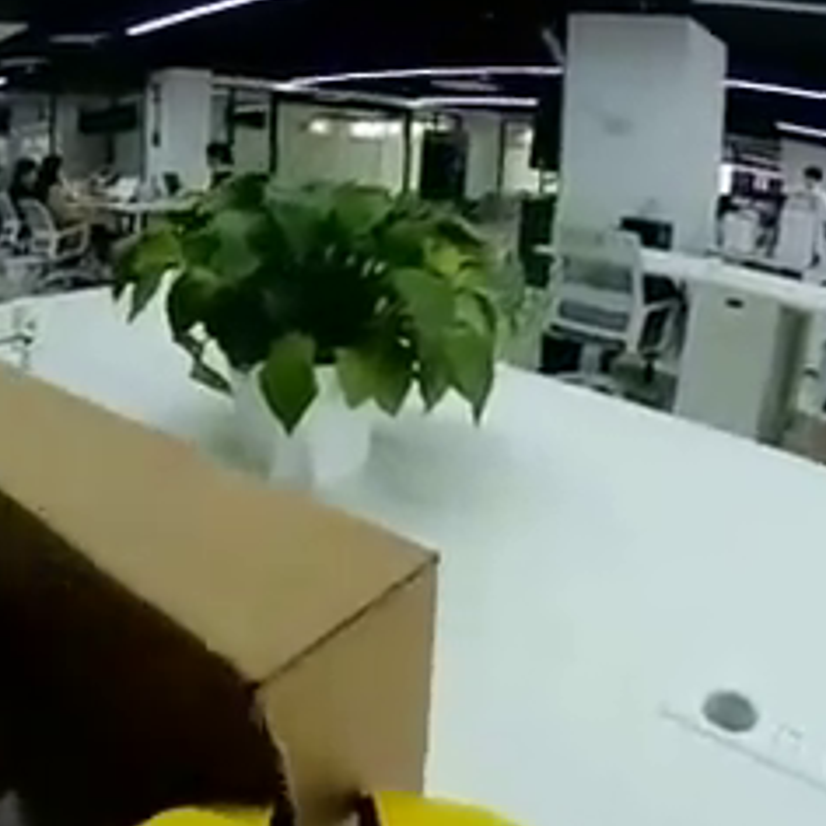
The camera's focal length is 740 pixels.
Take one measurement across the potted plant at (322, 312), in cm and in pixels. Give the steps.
Actual size ≈ 25.9 cm
Edges: (231, 394), (440, 208)
Size in pixels = sqrt((440 - 231)^2 + (394 - 208)^2) = 280 px
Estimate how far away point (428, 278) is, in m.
0.597
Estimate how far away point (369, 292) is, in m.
0.614
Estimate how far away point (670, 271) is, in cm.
285.7
